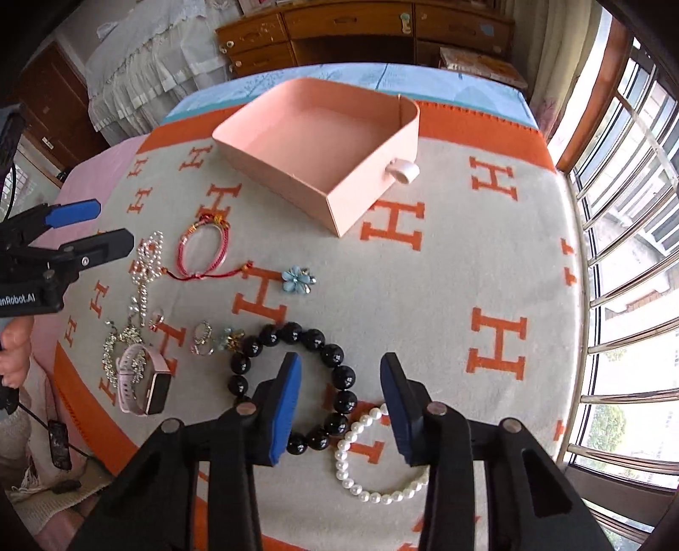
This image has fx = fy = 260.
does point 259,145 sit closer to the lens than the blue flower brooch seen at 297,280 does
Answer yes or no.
No.

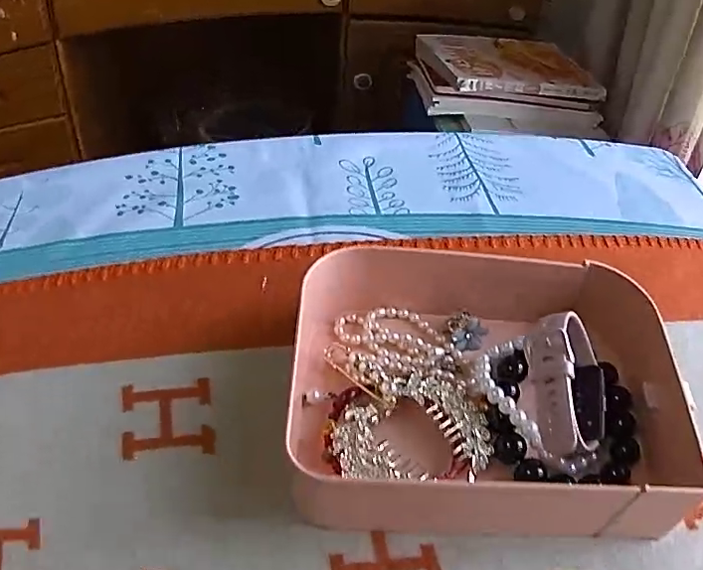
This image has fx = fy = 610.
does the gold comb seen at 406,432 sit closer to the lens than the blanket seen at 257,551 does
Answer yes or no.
No.

